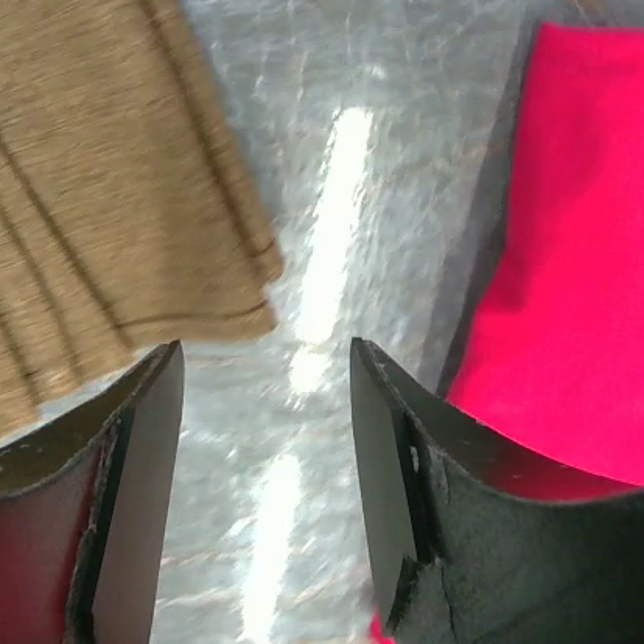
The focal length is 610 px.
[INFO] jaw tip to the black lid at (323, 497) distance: not in the image
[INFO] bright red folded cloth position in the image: (637, 265)
